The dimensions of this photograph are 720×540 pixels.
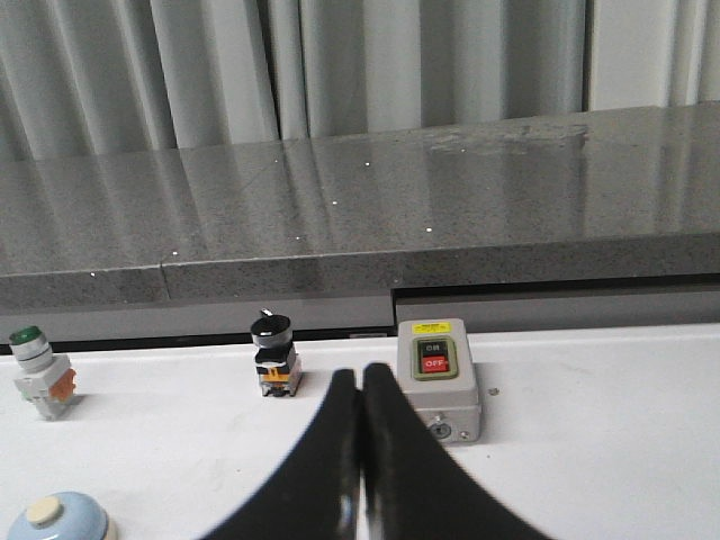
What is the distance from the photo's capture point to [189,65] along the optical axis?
111.8 cm

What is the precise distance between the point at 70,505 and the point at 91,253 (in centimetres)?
31.1

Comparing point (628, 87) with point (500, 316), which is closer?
point (500, 316)

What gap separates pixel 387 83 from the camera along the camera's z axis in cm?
112.3

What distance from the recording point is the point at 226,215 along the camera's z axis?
681 mm

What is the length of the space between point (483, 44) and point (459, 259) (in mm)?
714

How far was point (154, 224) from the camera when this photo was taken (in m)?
0.676

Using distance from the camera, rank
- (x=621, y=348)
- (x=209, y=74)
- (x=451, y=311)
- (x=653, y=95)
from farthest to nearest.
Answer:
(x=209, y=74)
(x=653, y=95)
(x=451, y=311)
(x=621, y=348)

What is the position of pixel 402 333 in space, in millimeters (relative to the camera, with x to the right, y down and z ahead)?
(39, 65, 467)

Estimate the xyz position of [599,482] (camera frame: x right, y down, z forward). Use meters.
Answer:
(0.159, 0.148, 0.366)

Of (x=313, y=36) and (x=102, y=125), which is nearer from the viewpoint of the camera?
(x=313, y=36)

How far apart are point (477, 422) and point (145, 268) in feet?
1.134

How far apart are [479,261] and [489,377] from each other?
0.103 m

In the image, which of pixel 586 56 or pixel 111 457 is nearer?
pixel 111 457

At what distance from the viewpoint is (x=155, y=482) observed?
41.3 centimetres

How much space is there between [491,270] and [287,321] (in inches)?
7.50

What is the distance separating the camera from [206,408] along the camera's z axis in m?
0.486

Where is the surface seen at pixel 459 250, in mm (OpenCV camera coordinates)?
(94, -6, 504)

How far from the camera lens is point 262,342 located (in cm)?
46.8

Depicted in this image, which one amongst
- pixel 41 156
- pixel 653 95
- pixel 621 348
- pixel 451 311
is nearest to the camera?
pixel 621 348

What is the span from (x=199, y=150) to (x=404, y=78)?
430 millimetres

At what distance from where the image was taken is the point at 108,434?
0.467 metres

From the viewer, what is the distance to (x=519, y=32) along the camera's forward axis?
3.456 ft
